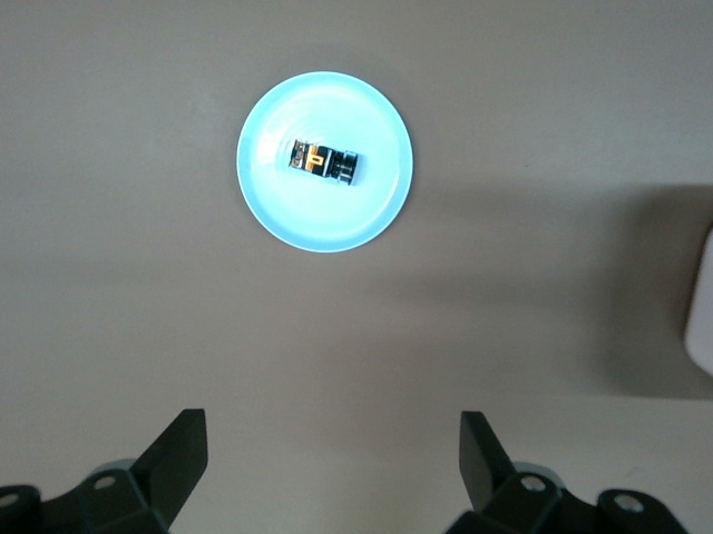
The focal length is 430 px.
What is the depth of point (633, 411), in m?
0.534
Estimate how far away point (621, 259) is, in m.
0.489
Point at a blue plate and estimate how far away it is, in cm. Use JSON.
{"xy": [378, 213], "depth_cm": 47.5}
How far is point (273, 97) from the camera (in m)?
0.442
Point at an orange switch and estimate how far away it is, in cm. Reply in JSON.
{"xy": [322, 161], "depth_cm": 43.4}
